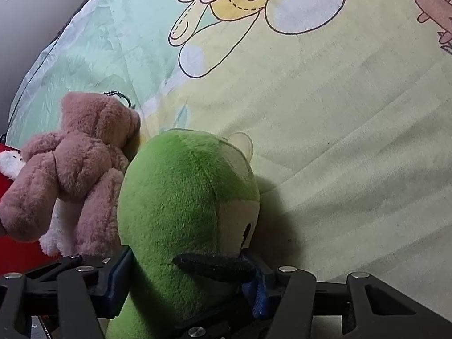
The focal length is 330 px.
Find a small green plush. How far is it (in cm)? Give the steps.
Pixel: (189, 194)
Edge pixels: (178, 323), (194, 131)
Apparent size = √((194 - 178)² + (323 - 131)²) = 193 px
True size ≈ 7.9 cm
Depth = focal length · true size / apparent size = 330 · 7.9 / 193 = 13.5 cm
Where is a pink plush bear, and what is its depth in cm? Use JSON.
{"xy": [77, 164], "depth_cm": 25.2}
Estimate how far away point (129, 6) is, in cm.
42.2
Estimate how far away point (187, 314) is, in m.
0.12
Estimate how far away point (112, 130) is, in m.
0.29
